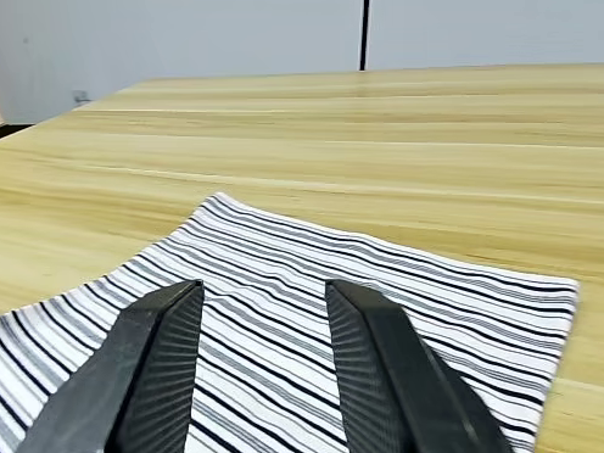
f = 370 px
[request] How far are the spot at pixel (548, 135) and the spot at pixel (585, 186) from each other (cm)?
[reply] Approximately 12.7 cm
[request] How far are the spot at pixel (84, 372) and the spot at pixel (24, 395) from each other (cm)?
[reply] Approximately 20.9 cm
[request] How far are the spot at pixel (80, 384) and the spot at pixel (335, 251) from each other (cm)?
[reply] Approximately 25.8 cm
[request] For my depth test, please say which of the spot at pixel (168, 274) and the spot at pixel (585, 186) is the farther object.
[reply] The spot at pixel (585, 186)
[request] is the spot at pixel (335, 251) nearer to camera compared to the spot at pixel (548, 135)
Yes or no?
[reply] Yes
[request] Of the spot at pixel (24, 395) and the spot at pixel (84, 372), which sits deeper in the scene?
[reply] The spot at pixel (24, 395)
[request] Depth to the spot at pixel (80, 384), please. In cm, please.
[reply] Approximately 5.5 cm
